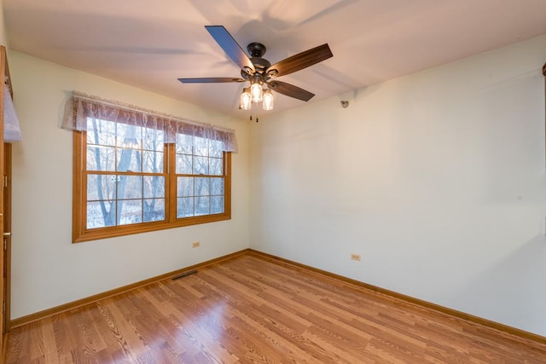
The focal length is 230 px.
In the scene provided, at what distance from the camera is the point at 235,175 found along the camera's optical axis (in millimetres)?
4215

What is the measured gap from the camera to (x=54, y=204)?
7.70 feet

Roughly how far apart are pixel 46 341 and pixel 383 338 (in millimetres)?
2926

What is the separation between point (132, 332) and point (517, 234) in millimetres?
3593

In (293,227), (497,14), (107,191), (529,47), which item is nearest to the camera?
(497,14)

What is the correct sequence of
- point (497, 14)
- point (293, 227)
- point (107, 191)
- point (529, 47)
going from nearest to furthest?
point (497, 14)
point (529, 47)
point (107, 191)
point (293, 227)

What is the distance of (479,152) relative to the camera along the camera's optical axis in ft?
7.22

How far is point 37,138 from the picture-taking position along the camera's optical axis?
2260 millimetres

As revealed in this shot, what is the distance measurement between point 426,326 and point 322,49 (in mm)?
2630

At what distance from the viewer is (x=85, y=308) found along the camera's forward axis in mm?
2432

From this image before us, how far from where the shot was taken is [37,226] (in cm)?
225

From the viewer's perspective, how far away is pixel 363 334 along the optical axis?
2.05 m

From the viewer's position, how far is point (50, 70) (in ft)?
7.61

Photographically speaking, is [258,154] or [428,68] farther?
[258,154]

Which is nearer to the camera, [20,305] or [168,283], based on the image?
[20,305]

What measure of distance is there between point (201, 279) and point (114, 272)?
1048 mm

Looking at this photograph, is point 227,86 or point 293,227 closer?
point 227,86

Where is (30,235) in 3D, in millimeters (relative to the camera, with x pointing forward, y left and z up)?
(2209, 2381, -527)

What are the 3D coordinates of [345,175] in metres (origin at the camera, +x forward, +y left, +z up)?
(3.10, -1.00, 0.09)

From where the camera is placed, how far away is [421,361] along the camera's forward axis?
5.72 ft

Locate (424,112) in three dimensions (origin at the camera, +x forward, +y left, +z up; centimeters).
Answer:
(250, -168, 77)

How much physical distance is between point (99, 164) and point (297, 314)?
282 cm

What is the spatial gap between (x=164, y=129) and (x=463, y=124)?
140 inches
